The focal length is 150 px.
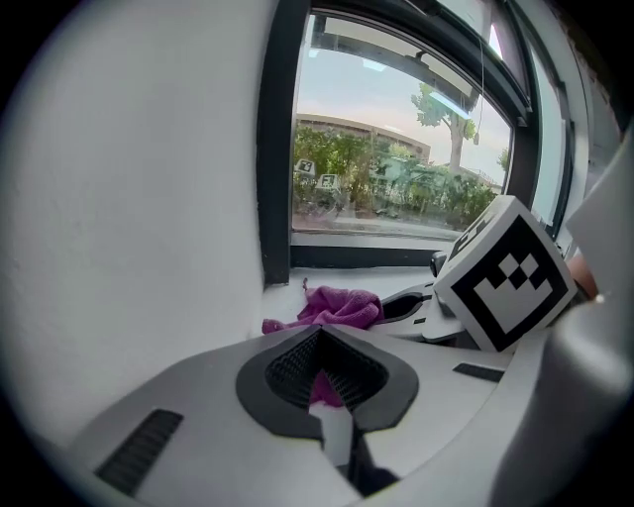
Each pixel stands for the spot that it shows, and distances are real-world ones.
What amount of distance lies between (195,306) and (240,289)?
0.247ft

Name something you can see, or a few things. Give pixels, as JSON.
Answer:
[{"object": "cloth", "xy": [341, 306]}]

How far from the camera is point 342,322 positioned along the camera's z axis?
136 millimetres

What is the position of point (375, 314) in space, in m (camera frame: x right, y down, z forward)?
(0.056, 0.061, 0.137)

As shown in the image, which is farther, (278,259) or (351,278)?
(351,278)

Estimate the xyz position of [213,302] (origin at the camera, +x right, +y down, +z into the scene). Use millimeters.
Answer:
(-77, 37, 94)

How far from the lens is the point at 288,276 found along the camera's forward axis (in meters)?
0.261

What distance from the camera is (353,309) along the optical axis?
142 mm

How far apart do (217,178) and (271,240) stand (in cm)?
13.5

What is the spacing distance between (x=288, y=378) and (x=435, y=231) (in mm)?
554

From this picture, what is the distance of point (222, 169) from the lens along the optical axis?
0.317 feet

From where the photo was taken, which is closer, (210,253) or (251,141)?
(210,253)

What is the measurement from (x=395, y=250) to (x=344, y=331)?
283mm

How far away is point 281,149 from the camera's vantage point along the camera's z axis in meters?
0.163

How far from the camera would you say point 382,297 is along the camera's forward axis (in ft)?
0.841

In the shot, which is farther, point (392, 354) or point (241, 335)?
point (241, 335)

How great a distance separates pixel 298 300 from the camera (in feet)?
0.769

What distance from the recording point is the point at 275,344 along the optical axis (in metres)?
0.076
